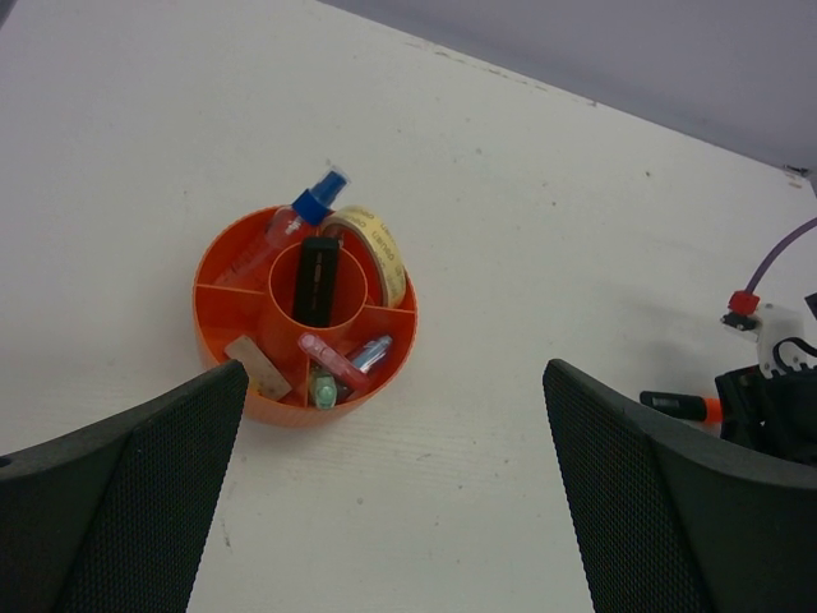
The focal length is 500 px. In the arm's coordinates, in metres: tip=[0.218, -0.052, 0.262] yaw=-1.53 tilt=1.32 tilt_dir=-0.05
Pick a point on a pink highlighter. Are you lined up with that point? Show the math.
Pink highlighter: pixel (338, 367)
Going straight down, the gripper lands at: (286, 492)
Offset right in the image ≈ 0.013 m
Offset up in the image ≈ 0.063 m
Image right, in the arm's axes = (cos(yaw), sin(yaw)) = (cos(-1.53), sin(-1.53)) = (0.041, -0.999)
Image up, in the arm's axes = (-sin(yaw), cos(yaw)) = (0.999, 0.041)
Move = offset right * image right + offset up * image up = 0.013 * (0.041, -0.999) + 0.063 * (0.999, 0.041) = (0.063, -0.010) m
Target = tip + move = (0.218, -0.052) + (0.063, -0.010) = (0.281, -0.062) m
Distance to move = sqrt(0.063^2 + (-0.010)^2) = 0.064 m
Lined up (within 0.02 m)? 0.064 >= 0.02, so no
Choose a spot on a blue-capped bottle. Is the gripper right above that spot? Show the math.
Blue-capped bottle: pixel (294, 222)
Going straight down, the gripper lands at: (286, 492)
Offset right in the image ≈ -0.024 m
Offset up in the image ≈ 0.160 m
Image right, in the arm's axes = (cos(yaw), sin(yaw)) = (cos(-1.53), sin(-1.53)) = (0.041, -0.999)
Image up, in the arm's axes = (-sin(yaw), cos(yaw)) = (0.999, 0.041)
Move = offset right * image right + offset up * image up = -0.024 * (0.041, -0.999) + 0.160 * (0.999, 0.041) = (0.159, 0.031) m
Target = tip + move = (0.218, -0.052) + (0.159, 0.031) = (0.377, -0.021) m
Distance to move = sqrt(0.159^2 + 0.031^2) = 0.162 m
Lined up (within 0.02 m)? 0.162 >= 0.02, so no
